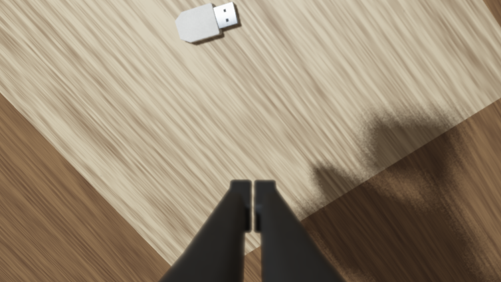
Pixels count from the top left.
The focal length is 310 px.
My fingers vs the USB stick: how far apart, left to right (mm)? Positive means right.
-28

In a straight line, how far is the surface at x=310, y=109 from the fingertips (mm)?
111

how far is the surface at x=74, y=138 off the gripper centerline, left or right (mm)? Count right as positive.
-135

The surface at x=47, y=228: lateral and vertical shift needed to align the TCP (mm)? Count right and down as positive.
(-180, +125)

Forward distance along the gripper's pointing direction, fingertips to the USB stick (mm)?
113

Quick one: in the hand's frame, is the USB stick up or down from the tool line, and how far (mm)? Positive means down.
-45

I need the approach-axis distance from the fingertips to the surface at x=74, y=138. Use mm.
132

